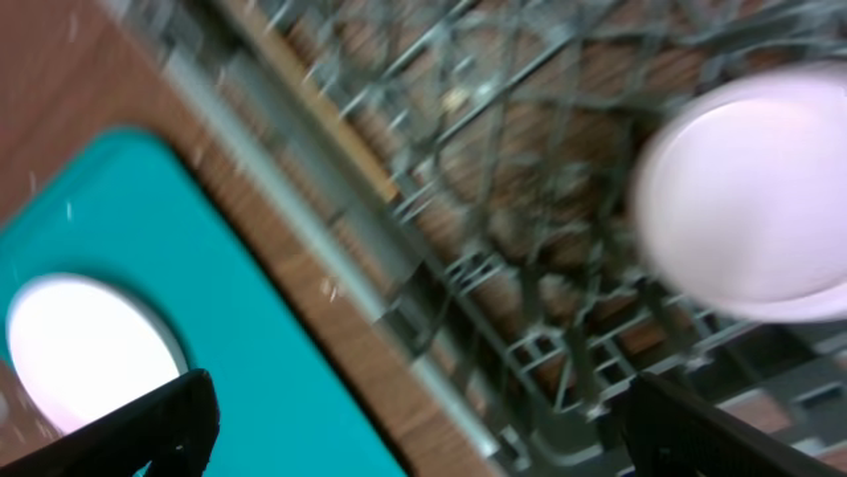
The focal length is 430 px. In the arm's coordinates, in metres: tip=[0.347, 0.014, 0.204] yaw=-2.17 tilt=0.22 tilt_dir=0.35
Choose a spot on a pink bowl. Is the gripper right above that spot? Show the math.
Pink bowl: at (739, 196)
Spot straight below the gripper: (476, 202)
Offset right in the picture ~ 0.111 m
Offset up in the picture ~ 0.026 m
Picture right, in the arm's axes = (cos(yaw), sin(yaw)) = (cos(-2.17), sin(-2.17)) = (-0.564, -0.826)
Picture up, in the arm's axes = (-sin(yaw), cos(yaw)) = (0.826, -0.564)
Move = offset right * picture right + offset up * picture up = 0.111 * (-0.564, -0.826) + 0.026 * (0.826, -0.564) = (-0.041, -0.106) m
Target = tip + move = (0.347, 0.014) + (-0.041, -0.106) = (0.306, -0.092) m
Length of the move = sqrt((-0.041)**2 + (-0.106)**2) = 0.114 m
Lined up (within 0.02 m)? 0.114 >= 0.02, so no
